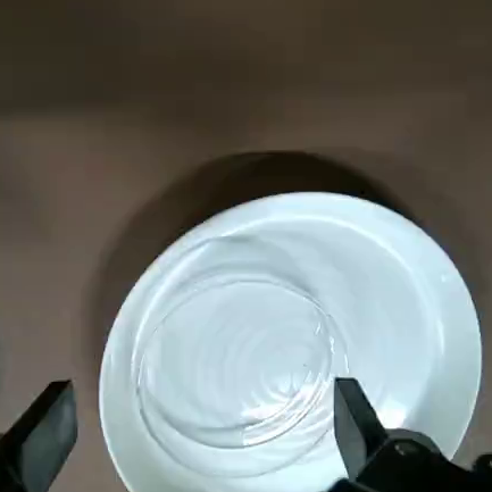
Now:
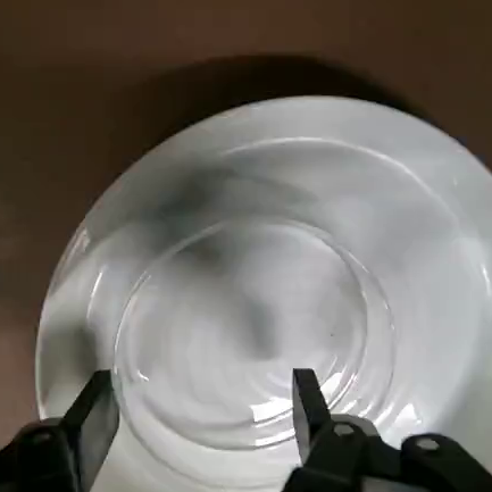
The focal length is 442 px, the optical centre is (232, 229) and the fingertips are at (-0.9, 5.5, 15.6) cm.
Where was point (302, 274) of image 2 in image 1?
[286, 320]
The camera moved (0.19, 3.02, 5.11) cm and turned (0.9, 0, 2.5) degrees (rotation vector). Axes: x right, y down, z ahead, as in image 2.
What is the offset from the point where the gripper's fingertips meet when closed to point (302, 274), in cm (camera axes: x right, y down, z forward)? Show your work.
Same point in image 1: (286, 320)
Lens distortion: small
Without the rotation = (286, 320) rotated by (-0.9, 0, -2.5) degrees = (290, 325)
Shift in y = 325 − 274 = 51 px
Pixels from centre = 325 − 229 = 96 px
Depth = (focal length × move down − pixels from centre × move ahead) ÷ shift = (442 × 3.02 − 96 × 5.11) ÷ 51 = (1334.84 − 490.56) ÷ 51 = 844.28 ÷ 51 = 16.6 cm
Right of the camera = (x − centre x) × depth ÷ focal length = (302 − 232) × 16.6 ÷ 442 = 2.6 cm
Down from the camera = (y − centre y) × depth ÷ focal length = (274 − 229) × 16.6 ÷ 442 = 1.7 cm
Offset = (right, down, depth) − fingertips = (2.6, 1.7, 16.6) − (-0.9, 5.5, 15.6) = (3.5, -3.8, 1.0) cm
Between the fingers? no
